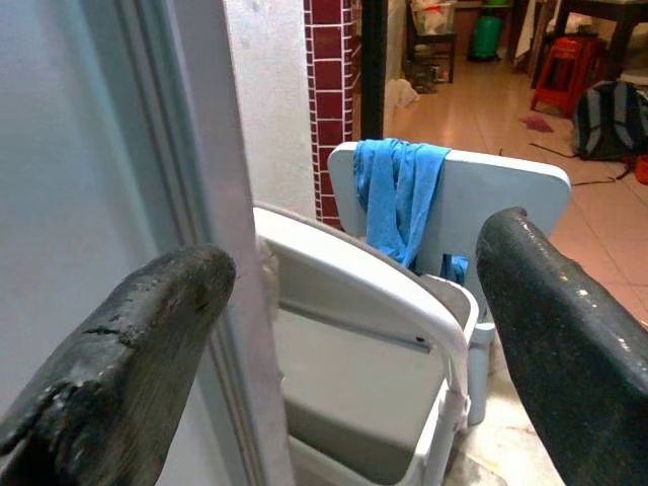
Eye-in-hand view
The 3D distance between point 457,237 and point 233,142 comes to fifty-seven centimetres.
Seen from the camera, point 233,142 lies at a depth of sixteen centimetres.
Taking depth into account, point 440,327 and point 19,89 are twenty-five centimetres apart.
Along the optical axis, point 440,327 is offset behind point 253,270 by seven centimetres.
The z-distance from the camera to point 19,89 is twelve centimetres.
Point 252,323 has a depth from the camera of twenty-one centimetres.
